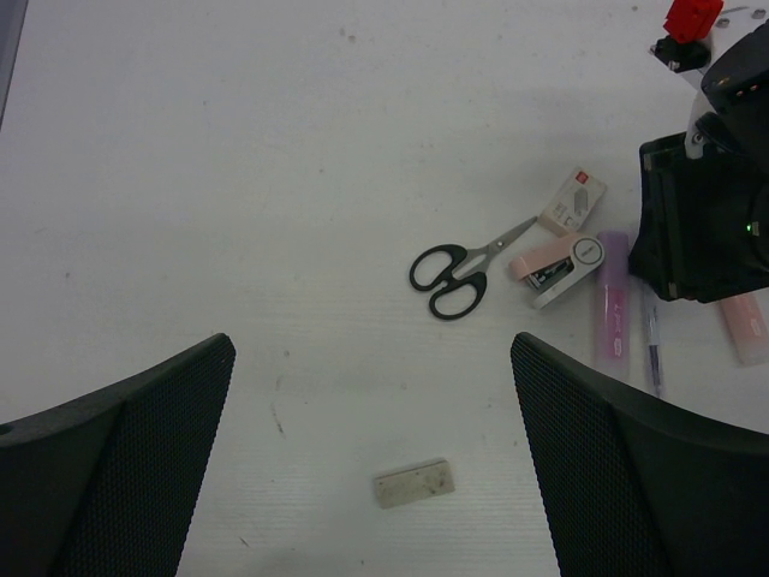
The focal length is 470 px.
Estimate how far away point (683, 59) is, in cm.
24.9
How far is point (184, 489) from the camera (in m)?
0.113
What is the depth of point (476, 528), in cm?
32.9
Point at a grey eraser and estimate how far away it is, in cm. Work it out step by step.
Position in the image: (412, 482)
Endpoints: (375, 493), (452, 473)
Size in the image = sqrt((452 - 375)^2 + (493 - 473)^2) = 80 px
True size: about 5.6 cm
Depth = focal length * true size / size in the image = 470 * 5.6 / 80 = 32.9 cm
